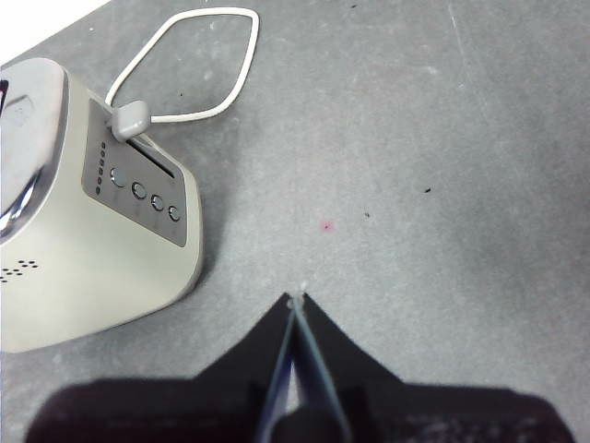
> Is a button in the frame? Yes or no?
Yes
